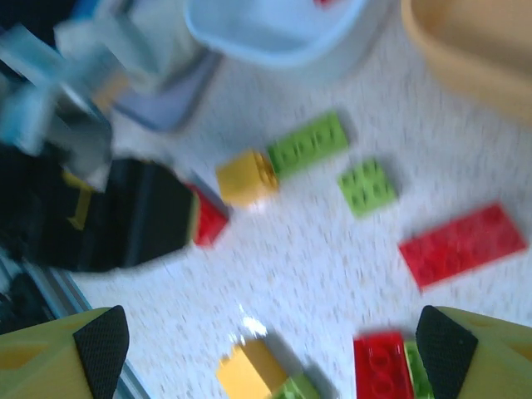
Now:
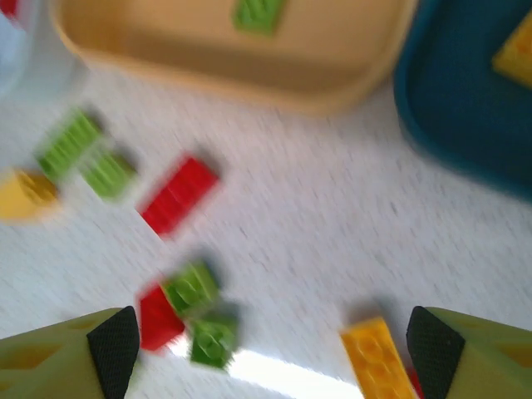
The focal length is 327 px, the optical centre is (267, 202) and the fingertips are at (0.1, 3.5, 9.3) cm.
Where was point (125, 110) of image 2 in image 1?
[405, 120]
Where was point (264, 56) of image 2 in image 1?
out of view
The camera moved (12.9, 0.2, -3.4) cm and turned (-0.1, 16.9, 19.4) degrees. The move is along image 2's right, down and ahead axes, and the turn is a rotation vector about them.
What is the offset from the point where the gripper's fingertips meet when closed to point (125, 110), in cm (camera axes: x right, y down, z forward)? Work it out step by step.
Same point in image 1: (405, 120)
Lens distortion: small
Corrected for the turn = (405, 120) rotated by (0.1, -16.9, -19.4) degrees = (271, 101)
Parallax in x = 271 - 125 = 146 px
Pixels from centre = 271 - 267 = 4 px
Depth = (focal length × move right - pixels from centre × move ahead) / parallax = (327 × 12.9 - 4 × (-3.4)) / 146 = (4218.3 - (-13.6)) / 146 = 4231.9 / 146 = 29.0 cm
Right of the camera ≈ -12.7 cm
Down from the camera ≈ -8.3 cm
From the fingertips = (right, down, depth) - fingertips = (-12.7, -8.3, 29.0) - (0.1, 3.5, 9.3) = (-12.8, -11.8, 19.7) cm
Between the fingers? no
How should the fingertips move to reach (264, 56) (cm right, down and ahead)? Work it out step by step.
Same point in image 1: out of view, so can't triangulate
Estimated depth ≈ 25.6 cm
Right of the camera ≈ -0.2 cm
Down from the camera ≈ -11.6 cm
From the fingertips = (right, down, depth) - fingertips = (-0.2, -11.6, 25.6) - (0.1, 3.5, 9.3) = (-0.3, -15.1, 16.3) cm
Between the fingers? no
